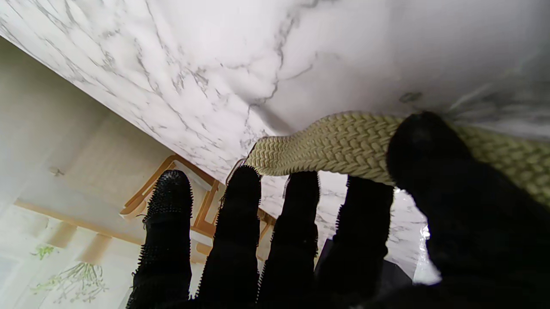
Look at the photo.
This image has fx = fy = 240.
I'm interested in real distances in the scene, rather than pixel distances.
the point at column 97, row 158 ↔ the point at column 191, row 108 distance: 30.6 cm
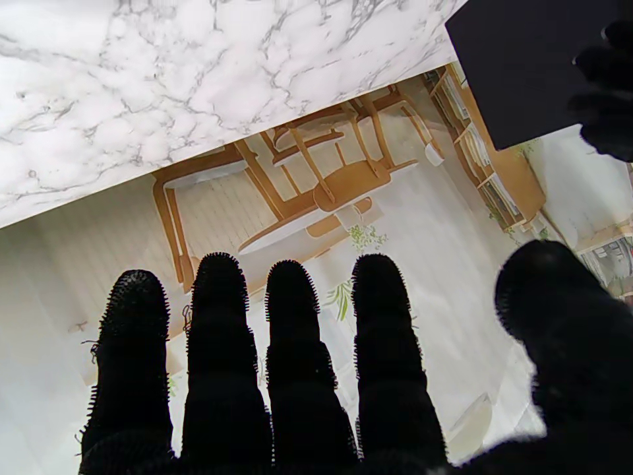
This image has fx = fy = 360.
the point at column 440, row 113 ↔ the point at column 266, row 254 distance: 52.8 cm
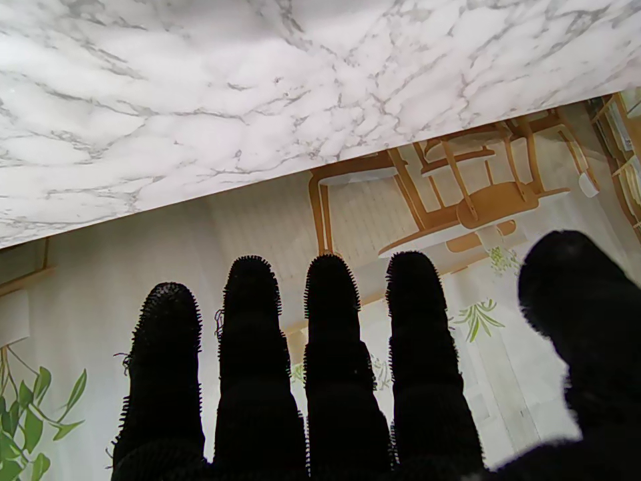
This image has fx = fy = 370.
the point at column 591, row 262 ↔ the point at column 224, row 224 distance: 44.2 cm
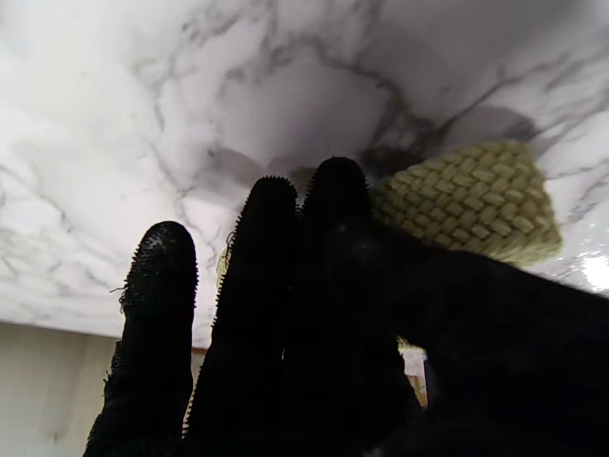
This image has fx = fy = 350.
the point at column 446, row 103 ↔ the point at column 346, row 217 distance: 4.4 cm
